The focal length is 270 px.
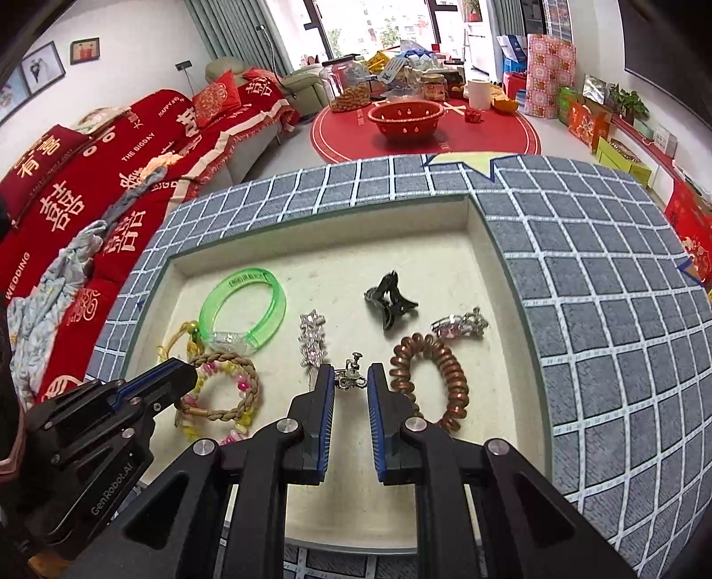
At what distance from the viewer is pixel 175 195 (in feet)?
2.797

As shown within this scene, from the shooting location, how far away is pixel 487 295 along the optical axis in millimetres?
165

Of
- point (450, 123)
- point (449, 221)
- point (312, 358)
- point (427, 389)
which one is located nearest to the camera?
point (427, 389)

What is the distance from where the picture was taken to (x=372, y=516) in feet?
0.363

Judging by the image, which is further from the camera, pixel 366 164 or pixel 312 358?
pixel 366 164

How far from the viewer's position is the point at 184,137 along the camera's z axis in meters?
1.358

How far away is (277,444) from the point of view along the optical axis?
0.217 feet

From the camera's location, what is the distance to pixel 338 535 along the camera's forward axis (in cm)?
10.7

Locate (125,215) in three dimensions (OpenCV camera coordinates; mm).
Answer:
(-912, -362, 797)

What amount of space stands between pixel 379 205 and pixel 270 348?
12.9cm

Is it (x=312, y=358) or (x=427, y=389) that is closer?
(x=427, y=389)

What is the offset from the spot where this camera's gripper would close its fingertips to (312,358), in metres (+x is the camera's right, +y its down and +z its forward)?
(-0.023, -0.004, 0.036)

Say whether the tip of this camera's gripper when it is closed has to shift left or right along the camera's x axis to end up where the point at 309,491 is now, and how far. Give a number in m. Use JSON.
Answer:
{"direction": "left", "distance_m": 0.022}

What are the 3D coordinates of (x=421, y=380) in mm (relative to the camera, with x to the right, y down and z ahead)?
(41, 43, 147)

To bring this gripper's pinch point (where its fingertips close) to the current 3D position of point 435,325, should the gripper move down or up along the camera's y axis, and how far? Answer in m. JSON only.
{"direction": "up", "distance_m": 0.024}

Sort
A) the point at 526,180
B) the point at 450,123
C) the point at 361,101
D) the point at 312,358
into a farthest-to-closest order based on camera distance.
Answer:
the point at 361,101 → the point at 450,123 → the point at 526,180 → the point at 312,358

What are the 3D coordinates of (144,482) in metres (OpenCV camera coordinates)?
(-0.163, 0.142, 0.138)

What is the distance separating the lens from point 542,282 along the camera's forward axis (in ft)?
0.526

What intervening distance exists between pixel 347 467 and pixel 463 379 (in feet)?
0.252

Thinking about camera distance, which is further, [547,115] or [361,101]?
[547,115]

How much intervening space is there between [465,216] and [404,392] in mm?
138

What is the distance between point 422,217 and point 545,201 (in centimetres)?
13.7

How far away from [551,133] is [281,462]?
2.248m

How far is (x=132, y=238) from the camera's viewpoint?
711mm

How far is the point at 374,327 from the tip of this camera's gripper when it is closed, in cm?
5.1

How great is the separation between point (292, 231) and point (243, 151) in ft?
4.730

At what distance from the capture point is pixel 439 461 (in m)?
0.060
